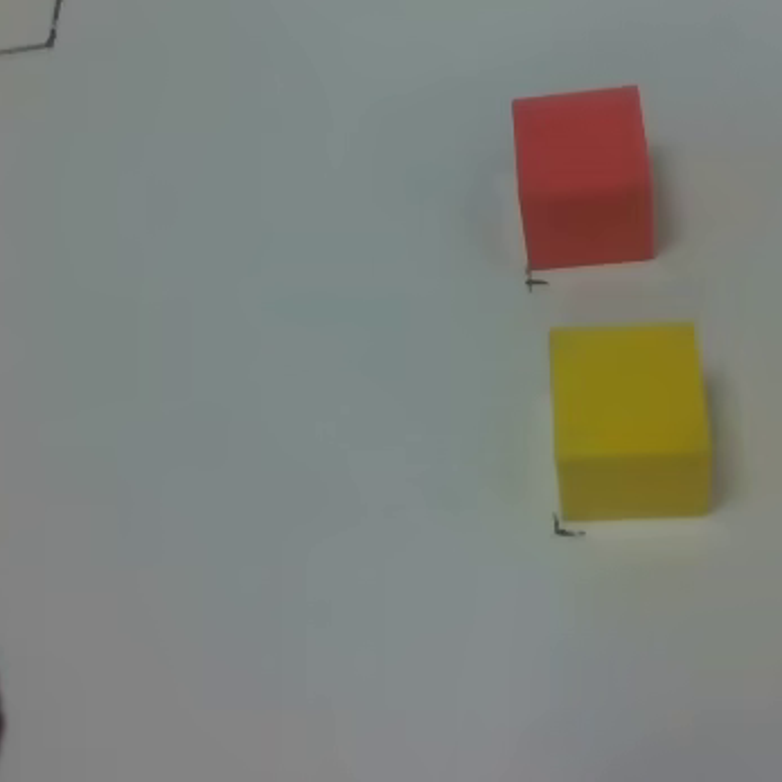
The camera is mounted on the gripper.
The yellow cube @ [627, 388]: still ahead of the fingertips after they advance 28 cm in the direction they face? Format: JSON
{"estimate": false}
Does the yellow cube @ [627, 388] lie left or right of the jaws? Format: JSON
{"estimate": "right"}
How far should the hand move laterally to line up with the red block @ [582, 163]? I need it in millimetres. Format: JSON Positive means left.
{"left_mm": -52}
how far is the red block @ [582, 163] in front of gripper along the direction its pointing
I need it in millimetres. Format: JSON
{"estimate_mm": 290}
